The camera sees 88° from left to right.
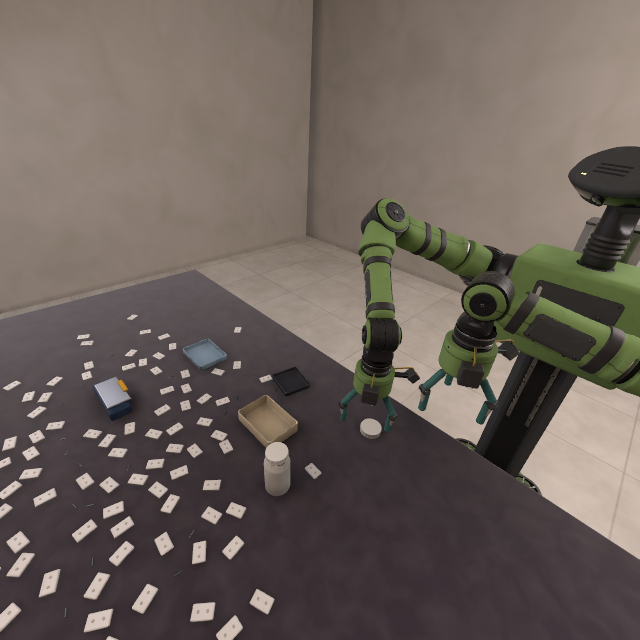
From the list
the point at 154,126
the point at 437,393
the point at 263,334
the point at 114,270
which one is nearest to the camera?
the point at 263,334

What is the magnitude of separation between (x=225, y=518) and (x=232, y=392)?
0.340m

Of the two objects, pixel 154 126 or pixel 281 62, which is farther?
pixel 281 62

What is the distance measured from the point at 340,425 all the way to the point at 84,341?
86.6cm

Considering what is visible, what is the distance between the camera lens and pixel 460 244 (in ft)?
2.629

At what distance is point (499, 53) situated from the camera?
241.1 centimetres

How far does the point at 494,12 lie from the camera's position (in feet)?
7.722

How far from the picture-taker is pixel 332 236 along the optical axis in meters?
4.214

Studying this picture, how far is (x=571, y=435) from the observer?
1792mm

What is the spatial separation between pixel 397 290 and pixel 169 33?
279.5 centimetres

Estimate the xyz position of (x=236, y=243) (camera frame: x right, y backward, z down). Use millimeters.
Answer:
(-943, -3729, -864)

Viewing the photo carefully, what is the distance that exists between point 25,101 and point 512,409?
3263 millimetres

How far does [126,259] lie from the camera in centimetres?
298.3

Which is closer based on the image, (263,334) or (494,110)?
(263,334)

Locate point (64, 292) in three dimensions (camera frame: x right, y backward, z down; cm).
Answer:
(-212.8, -274.8, -22.9)

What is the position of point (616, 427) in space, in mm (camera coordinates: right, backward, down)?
(1669, -1858, 605)

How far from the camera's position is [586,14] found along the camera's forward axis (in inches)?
80.60

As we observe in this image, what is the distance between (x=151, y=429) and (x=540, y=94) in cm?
310.2

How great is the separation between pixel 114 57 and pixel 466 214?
3005 mm

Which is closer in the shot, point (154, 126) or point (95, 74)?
point (95, 74)

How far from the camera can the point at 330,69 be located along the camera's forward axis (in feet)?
11.262

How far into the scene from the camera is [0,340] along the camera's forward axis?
1053mm

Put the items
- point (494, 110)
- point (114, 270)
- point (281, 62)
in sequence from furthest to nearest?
1. point (281, 62)
2. point (114, 270)
3. point (494, 110)
